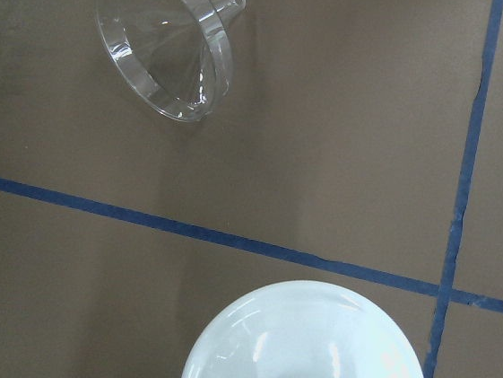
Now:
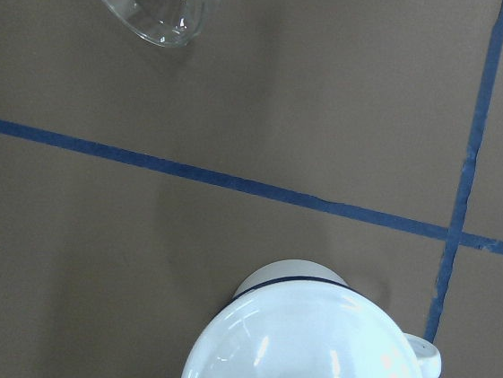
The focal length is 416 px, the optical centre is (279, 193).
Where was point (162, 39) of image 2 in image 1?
[180, 115]
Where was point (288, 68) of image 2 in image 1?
[289, 138]
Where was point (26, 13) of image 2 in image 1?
[55, 89]
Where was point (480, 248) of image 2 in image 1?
[469, 304]
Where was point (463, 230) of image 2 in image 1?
[453, 287]
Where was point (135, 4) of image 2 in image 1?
[156, 85]
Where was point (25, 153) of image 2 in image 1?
[49, 216]
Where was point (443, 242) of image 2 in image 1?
[435, 299]
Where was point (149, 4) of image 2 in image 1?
[165, 83]
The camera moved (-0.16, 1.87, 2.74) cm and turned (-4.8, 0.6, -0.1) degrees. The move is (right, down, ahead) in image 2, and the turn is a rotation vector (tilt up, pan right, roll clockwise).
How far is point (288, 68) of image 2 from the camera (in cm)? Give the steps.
In image 1: (289, 138)
Lens distortion: small
Without the rotation = (289, 138) rotated by (4.8, -0.6, 0.1) degrees = (285, 102)
Parallax in y = 102 - 68 = 34 px
Pixels from centre = 102 - 193 = -91 px
Depth = (focal length * move down - pixels from centre * move ahead) / parallax = (416 * 1.87 - (-91) * 2.74) / 34 = (777.92 - (-249.34)) / 34 = 1027.26 / 34 = 30.2 cm
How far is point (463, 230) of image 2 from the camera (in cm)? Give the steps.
In image 1: (453, 287)
Lens distortion: small
Without the rotation = (453, 287) rotated by (4.8, -0.6, 0.1) degrees = (445, 251)
Parallax in y = 251 - 230 = 21 px
Pixels from centre = 251 - 193 = 58 px
Depth = (focal length * move down - pixels from centre * move ahead) / parallax = (416 * 1.87 - 58 * 2.74) / 21 = (777.92 - 158.92) / 21 = 619 / 21 = 29.5 cm
